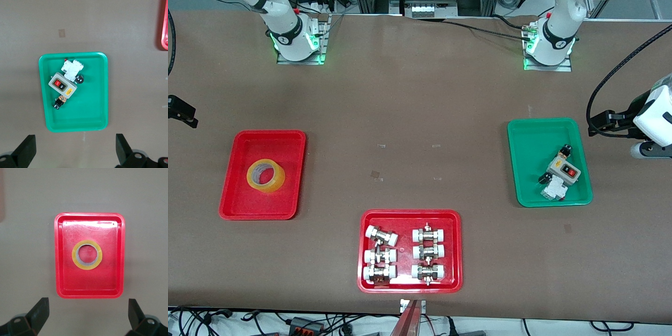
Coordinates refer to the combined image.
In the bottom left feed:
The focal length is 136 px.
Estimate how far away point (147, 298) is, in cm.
57.6
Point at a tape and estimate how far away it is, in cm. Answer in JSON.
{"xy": [86, 254], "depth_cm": 54.7}
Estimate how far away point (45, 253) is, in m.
0.54
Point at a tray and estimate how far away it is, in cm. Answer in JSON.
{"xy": [60, 272], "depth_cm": 53.2}
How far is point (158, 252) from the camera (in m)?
0.56
